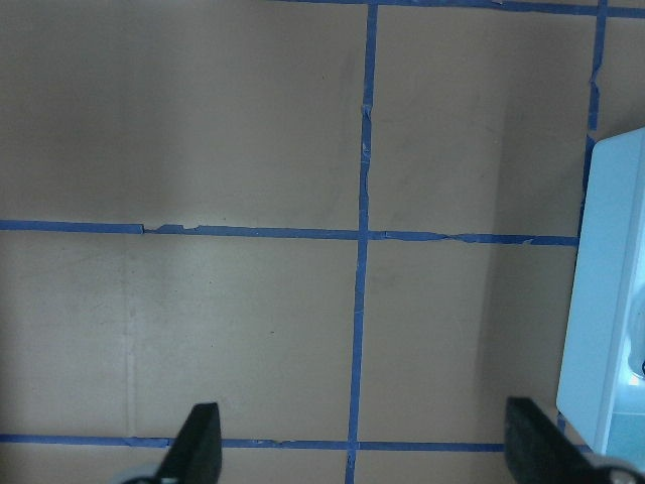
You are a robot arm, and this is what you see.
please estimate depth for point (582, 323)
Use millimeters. 484 mm
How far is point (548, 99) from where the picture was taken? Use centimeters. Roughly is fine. 48 cm
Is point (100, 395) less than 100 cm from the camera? yes
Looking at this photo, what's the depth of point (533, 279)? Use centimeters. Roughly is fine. 51 cm
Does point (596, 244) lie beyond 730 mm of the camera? no
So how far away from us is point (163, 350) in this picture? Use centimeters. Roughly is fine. 51 cm
